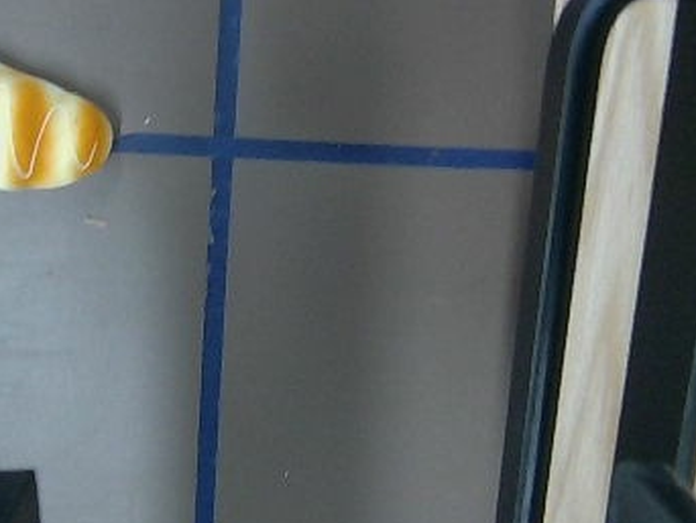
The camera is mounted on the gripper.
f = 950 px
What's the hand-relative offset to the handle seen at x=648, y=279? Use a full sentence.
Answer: For the jaws to reach the handle seen at x=648, y=279, they need to travel 8.5 centimetres right, 1.6 centimetres up and 8.6 centimetres forward.
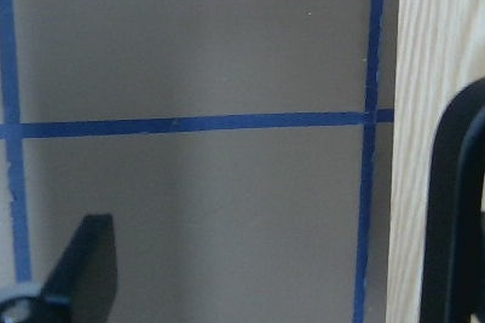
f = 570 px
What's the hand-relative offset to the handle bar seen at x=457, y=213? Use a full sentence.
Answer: For the jaws to reach the handle bar seen at x=457, y=213, they need to travel 3.8 centimetres right, 1.7 centimetres up and 2.7 centimetres back.
